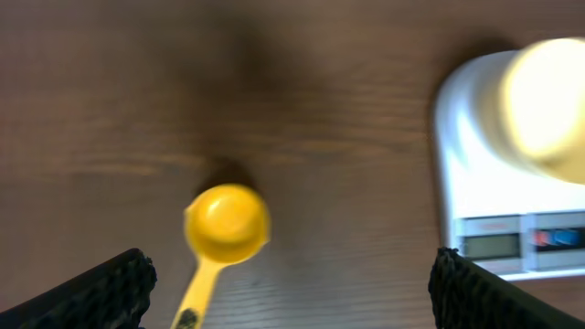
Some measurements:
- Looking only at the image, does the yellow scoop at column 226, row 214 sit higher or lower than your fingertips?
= Higher.
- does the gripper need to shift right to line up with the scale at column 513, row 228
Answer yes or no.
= Yes.
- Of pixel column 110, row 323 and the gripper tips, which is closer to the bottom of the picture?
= Pixel column 110, row 323.
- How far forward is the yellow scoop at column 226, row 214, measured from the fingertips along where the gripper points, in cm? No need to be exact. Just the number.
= 15
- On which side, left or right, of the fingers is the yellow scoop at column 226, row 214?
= left
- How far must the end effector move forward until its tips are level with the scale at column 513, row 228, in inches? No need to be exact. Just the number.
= 6
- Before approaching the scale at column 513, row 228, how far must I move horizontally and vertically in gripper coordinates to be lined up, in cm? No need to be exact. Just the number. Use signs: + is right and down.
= 21, 11
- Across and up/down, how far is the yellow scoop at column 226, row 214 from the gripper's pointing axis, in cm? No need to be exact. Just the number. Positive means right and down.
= -6, 9
